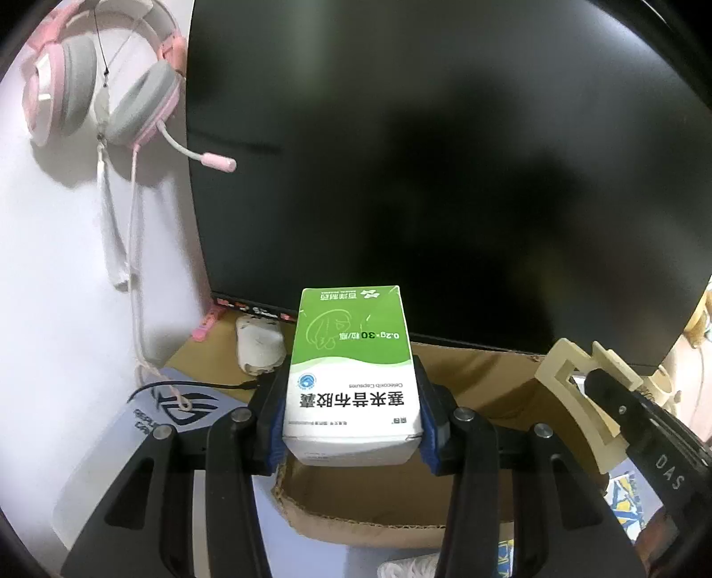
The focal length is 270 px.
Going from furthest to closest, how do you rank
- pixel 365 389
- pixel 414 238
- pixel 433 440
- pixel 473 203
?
1. pixel 414 238
2. pixel 473 203
3. pixel 365 389
4. pixel 433 440

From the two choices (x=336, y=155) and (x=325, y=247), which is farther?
(x=325, y=247)

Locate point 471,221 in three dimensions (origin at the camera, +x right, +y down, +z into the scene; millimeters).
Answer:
(82, -49, 172)

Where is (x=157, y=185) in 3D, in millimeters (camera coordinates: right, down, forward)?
(-249, -137, 267)

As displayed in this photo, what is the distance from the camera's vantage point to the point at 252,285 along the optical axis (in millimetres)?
249

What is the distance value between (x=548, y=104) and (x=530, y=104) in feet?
0.048

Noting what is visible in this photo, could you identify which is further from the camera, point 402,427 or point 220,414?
point 220,414

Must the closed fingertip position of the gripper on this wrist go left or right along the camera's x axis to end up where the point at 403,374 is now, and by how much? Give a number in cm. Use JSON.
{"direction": "right", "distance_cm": 1.8}

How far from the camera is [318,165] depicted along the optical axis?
0.173m

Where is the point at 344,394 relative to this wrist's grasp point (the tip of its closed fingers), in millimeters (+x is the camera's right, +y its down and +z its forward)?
(-2, 0, -43)

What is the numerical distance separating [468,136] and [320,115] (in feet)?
0.315

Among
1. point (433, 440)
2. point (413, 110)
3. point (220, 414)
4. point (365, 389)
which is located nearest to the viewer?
point (433, 440)

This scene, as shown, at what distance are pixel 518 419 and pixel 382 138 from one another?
319mm

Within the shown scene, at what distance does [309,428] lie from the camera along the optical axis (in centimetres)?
7.9

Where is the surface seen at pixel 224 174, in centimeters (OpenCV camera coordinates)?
(-10.2, -9.4, 18.9)

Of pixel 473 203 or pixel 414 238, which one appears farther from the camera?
pixel 414 238

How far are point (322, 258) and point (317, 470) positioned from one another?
0.187m

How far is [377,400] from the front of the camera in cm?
8.6

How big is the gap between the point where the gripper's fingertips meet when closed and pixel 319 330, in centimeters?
3.2

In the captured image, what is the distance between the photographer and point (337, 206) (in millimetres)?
188

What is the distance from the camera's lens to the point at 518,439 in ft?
0.211

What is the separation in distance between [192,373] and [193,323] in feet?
0.385

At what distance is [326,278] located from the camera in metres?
0.226

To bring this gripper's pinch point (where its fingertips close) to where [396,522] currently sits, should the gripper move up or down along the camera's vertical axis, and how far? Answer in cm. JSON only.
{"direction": "down", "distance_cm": 15.9}

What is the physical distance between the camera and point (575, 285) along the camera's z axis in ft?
0.572

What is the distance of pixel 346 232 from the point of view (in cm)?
19.9

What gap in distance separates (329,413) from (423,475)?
0.199m
